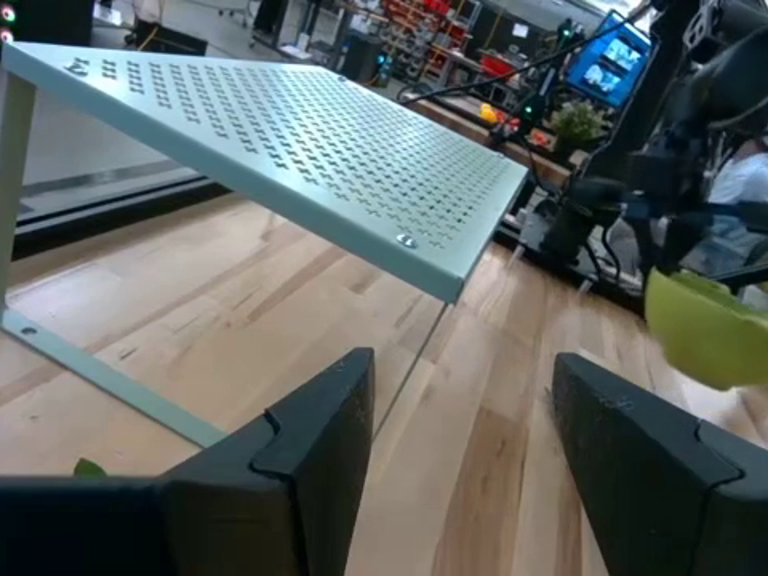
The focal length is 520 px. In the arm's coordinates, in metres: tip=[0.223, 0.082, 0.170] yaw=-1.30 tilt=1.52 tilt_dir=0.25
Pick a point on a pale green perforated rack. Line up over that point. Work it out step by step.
Pale green perforated rack: pixel (274, 146)
Going straight down, the gripper lands: below the picture
Error right in the picture ~ -0.087 m
Error up in the picture ~ 0.168 m
Picture right, in the arm's axes = (cos(yaw), sin(yaw)) = (cos(-1.30), sin(-1.30)) = (0.267, -0.964)
Picture up, in the arm's axes = (-sin(yaw), cos(yaw)) = (0.964, 0.267)
Move = error right * picture right + error up * picture up = -0.087 * (0.267, -0.964) + 0.168 * (0.964, 0.267) = (0.139, 0.129) m
Target = tip + move = (0.223, 0.082) + (0.139, 0.129) = (0.362, 0.211) m
Length of the move = sqrt(0.139**2 + 0.129**2) = 0.190 m
Already lined up (within 0.02 m)? 0.190 >= 0.02, so no
